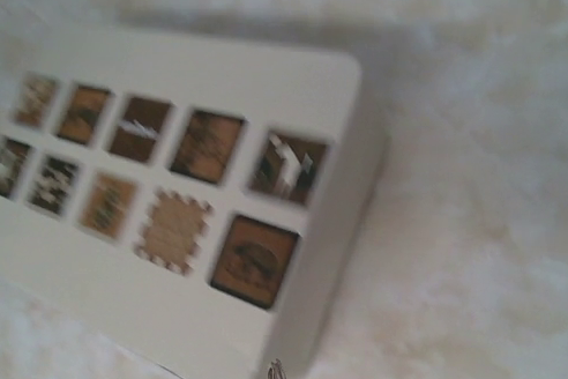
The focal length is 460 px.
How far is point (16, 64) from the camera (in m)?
0.470
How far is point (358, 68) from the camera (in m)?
0.217
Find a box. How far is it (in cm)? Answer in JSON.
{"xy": [178, 181], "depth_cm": 24.4}
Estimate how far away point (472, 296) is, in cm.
25.5
